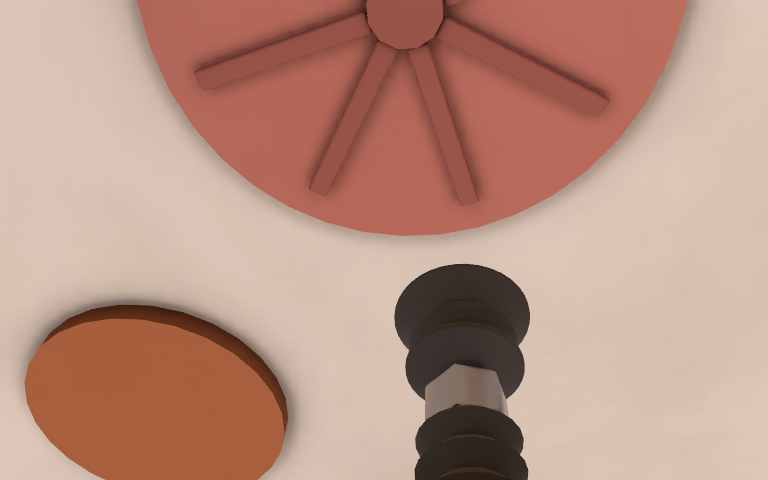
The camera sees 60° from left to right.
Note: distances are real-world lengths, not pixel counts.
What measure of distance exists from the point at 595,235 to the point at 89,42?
247 millimetres

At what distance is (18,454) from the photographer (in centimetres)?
44.7

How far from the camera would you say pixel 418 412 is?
0.40 metres

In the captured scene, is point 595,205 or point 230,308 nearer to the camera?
point 595,205

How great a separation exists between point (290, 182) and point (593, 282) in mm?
161

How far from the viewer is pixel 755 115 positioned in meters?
0.28

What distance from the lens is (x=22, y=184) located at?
0.33 m

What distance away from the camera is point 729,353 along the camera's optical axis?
1.180 feet

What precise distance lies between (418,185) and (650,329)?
0.512ft

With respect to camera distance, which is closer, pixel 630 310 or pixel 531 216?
pixel 531 216

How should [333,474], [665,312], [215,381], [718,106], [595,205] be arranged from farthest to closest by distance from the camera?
1. [333,474]
2. [215,381]
3. [665,312]
4. [595,205]
5. [718,106]

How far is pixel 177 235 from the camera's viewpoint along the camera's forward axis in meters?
0.34

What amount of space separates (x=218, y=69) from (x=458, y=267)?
7.40 inches

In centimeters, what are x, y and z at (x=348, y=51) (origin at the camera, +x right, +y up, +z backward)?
(-1.4, 7.5, -26.6)

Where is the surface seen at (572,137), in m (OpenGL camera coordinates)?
(0.080, 0.043, -0.280)

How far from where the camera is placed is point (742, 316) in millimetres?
345

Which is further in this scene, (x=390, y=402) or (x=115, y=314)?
(x=390, y=402)

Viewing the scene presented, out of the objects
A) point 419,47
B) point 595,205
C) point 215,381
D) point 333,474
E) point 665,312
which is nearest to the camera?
point 419,47

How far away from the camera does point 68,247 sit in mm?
348

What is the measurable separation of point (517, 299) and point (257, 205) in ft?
0.74

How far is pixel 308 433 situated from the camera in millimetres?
417

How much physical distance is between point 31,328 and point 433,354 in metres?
0.35

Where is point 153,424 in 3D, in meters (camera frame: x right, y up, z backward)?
(-0.140, -0.112, -0.403)
